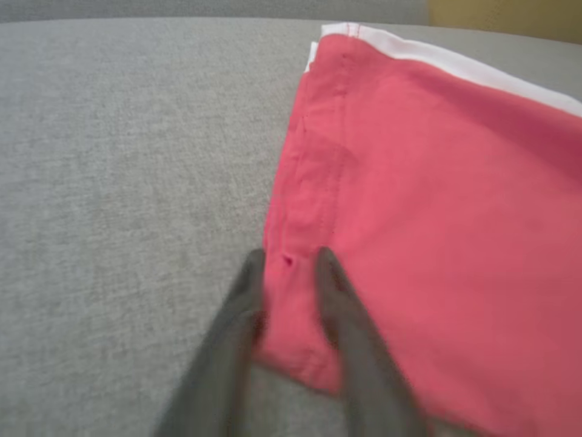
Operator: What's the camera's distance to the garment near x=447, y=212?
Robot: 11.0 cm
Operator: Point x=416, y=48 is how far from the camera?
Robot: 14.1 cm
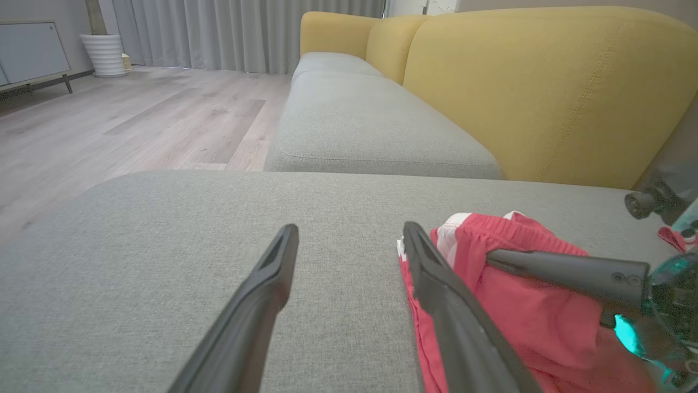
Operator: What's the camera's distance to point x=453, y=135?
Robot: 69.3 cm
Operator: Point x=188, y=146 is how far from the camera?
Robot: 133.6 cm
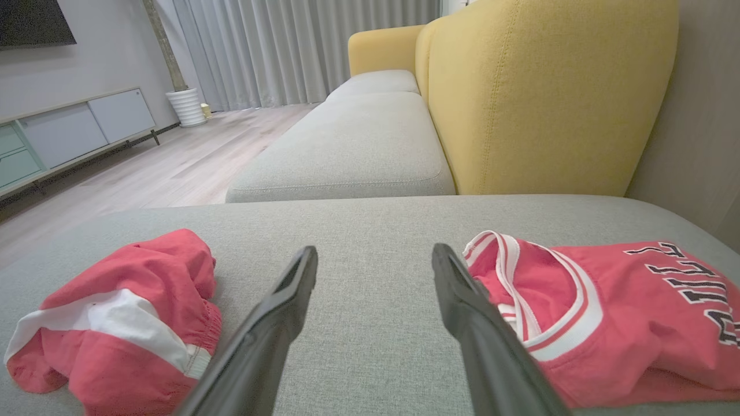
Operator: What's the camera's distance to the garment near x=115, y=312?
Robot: 19.2 cm
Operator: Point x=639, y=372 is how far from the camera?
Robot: 16.2 cm
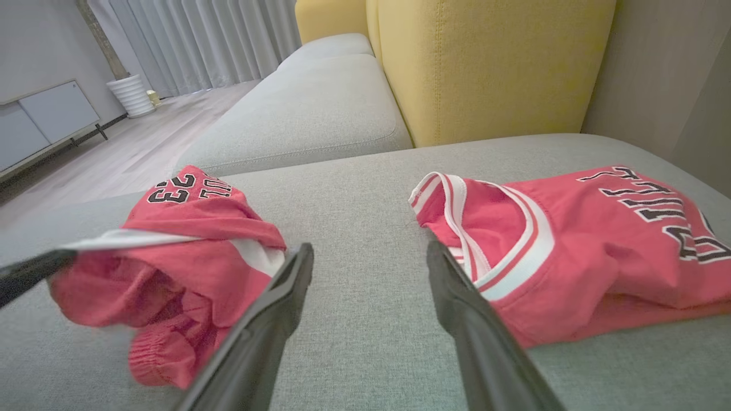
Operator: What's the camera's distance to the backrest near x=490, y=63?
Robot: 44.8 cm
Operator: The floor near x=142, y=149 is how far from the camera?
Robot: 194.8 cm
